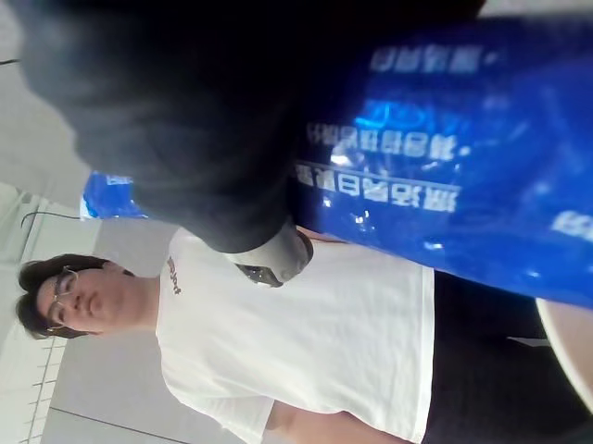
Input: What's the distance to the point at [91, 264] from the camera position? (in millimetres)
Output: About 598 mm
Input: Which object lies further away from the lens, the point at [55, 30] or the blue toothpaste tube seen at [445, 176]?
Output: The blue toothpaste tube seen at [445, 176]
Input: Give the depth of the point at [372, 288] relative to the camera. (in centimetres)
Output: About 53.2 cm
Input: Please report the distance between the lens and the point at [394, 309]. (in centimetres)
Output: About 51.1 cm
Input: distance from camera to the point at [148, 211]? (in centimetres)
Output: About 7.9 cm
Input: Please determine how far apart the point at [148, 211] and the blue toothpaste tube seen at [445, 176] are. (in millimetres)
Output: About 77 mm
